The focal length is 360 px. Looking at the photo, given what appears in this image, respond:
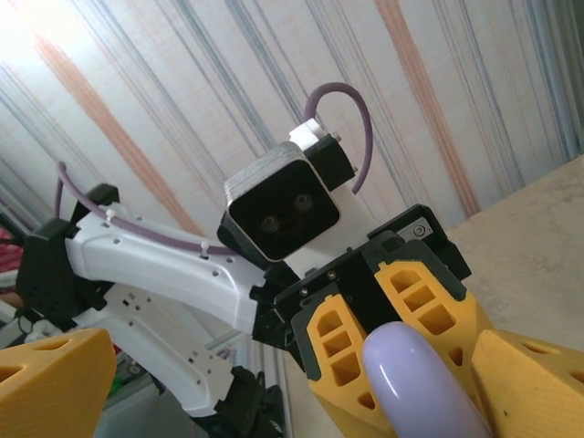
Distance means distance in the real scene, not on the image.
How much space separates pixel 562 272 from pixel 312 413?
416mm

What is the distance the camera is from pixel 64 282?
0.339 m

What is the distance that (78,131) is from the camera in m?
0.641

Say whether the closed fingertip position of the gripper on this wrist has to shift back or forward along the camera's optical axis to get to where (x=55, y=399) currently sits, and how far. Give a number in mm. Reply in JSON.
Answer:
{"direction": "back", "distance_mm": 20}

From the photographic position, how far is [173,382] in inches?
16.42

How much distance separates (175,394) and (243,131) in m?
0.446

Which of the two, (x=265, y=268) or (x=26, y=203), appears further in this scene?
(x=26, y=203)

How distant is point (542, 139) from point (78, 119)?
900 mm

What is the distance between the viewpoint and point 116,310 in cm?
37.3

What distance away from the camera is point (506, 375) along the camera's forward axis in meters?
0.080

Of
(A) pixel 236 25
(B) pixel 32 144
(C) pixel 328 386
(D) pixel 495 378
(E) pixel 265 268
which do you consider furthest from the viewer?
(B) pixel 32 144

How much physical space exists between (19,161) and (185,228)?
0.319 meters

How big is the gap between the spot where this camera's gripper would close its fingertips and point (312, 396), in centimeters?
53.3

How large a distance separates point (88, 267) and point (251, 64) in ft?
1.469

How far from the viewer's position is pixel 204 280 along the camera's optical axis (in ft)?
1.020

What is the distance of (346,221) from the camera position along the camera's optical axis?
0.185 metres

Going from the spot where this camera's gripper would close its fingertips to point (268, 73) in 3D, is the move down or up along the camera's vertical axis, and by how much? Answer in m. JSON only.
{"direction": "up", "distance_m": 0.288}

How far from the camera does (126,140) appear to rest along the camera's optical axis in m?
0.655

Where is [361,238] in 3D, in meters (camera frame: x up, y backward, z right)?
(-0.012, -0.190, 0.038)

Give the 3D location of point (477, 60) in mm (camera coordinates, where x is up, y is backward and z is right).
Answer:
(289, -661, 348)

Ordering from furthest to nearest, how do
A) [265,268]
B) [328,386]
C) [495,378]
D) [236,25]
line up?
[236,25]
[265,268]
[328,386]
[495,378]

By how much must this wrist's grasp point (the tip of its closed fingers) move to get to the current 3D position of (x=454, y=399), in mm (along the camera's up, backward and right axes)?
(-11, 7, 40)

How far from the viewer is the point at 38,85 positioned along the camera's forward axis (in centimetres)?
60.7

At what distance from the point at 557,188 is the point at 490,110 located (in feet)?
0.620

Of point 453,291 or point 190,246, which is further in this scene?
point 190,246

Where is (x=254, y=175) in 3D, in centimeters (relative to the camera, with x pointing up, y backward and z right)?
(1.8, -15.7, -1.6)

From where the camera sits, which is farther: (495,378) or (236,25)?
(236,25)
